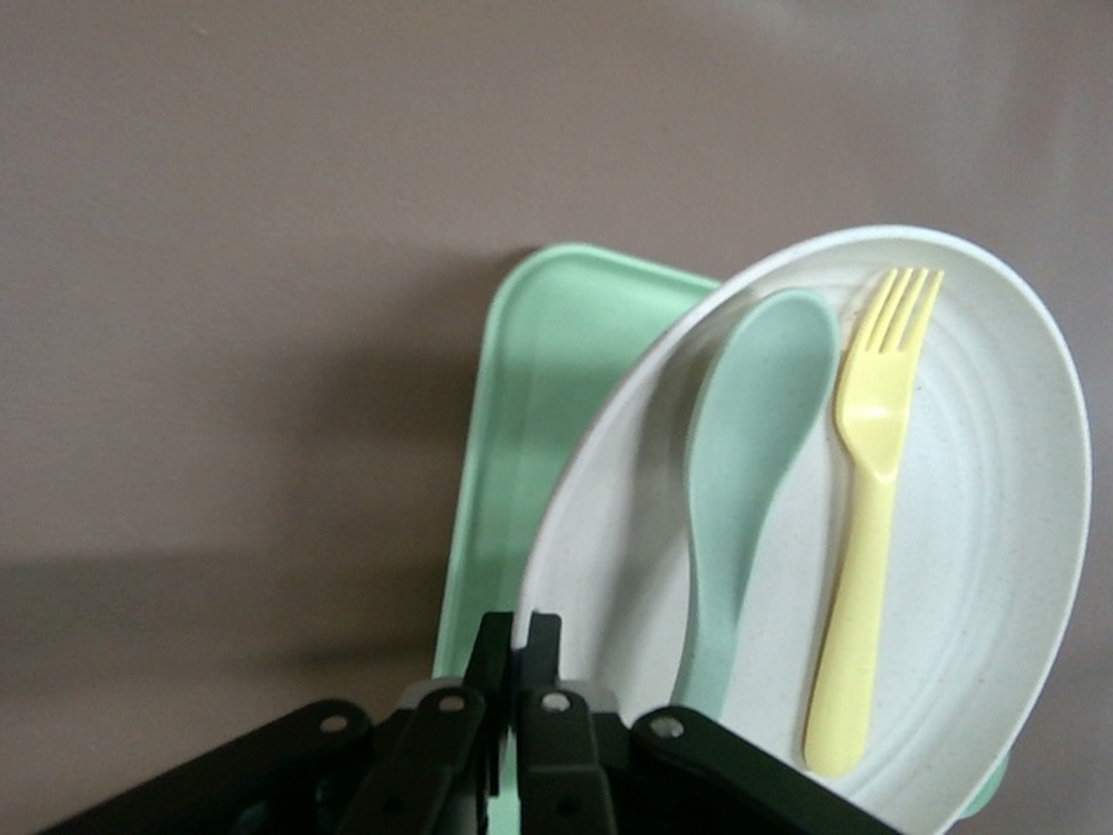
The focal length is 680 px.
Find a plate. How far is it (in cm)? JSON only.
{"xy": [992, 574], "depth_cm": 23.2}
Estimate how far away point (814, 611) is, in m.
0.220
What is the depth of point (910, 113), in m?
0.315
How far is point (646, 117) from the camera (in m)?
0.252
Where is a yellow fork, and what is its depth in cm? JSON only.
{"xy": [870, 505], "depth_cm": 21.2}
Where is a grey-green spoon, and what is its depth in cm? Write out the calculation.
Position in the image: (748, 453)
Edges: (687, 626), (799, 291)
Size in pixels = sqrt((799 - 687)**2 + (626 - 291)**2) = 353 px
Physical size ~ 9.6 cm
Distance from the camera = focal length * physical size / size in pixels = 680 * 9.6 / 353 = 18.5 cm
